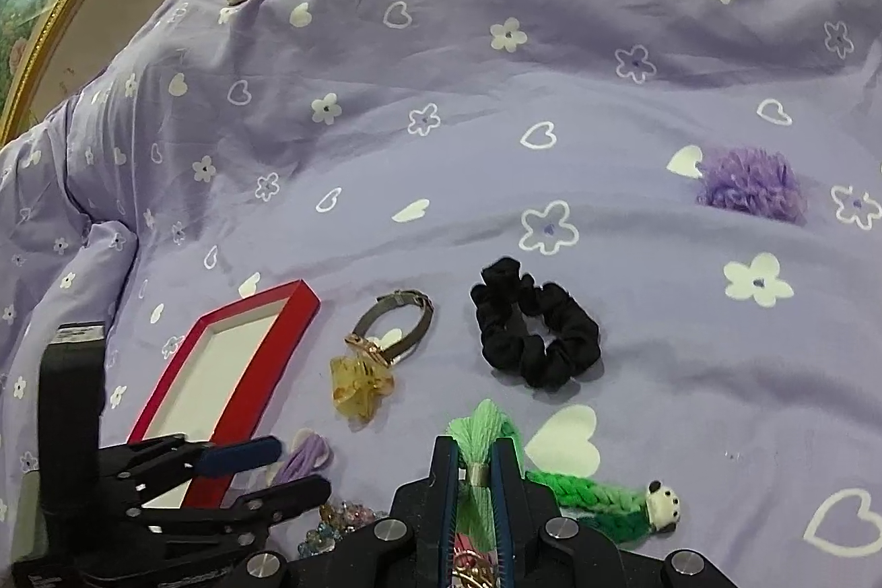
Q1. Suppose the purple puff slid a tiny bit right within the picture. Would its on-screen distance from the black scrunchie grow?
A1. yes

Q2. For someone standing behind the camera and facing the same way, is the black scrunchie to their right or left of the purple puff?
A2. left

